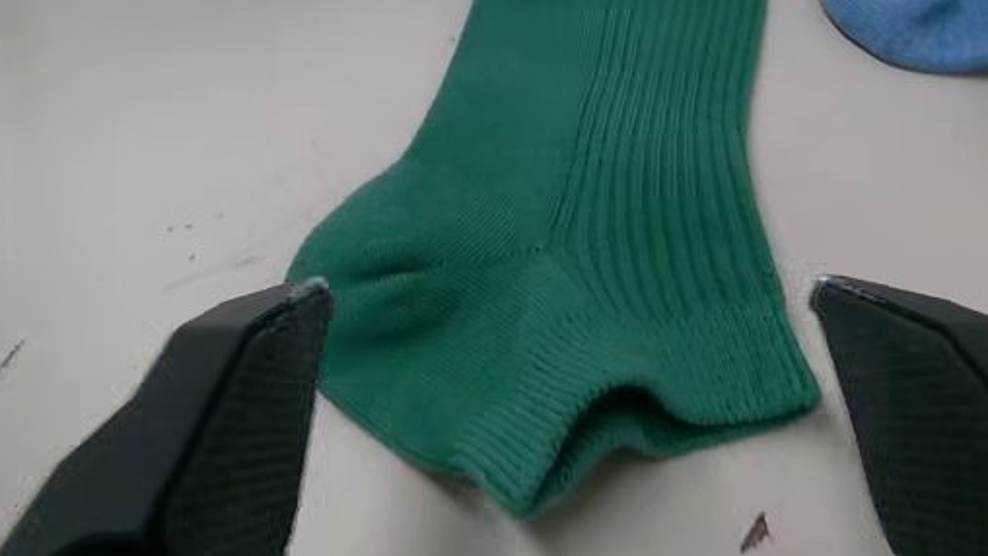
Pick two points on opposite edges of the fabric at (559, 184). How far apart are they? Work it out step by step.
Physical size ≈ 8.8 cm
Edge pixels: (338, 208), (746, 165)
Size in pixels = sqrt((746 - 338)^2 + (208 - 165)^2) = 410 px
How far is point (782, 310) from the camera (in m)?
0.139
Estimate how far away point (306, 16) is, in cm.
22.5
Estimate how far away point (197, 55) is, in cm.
22.0
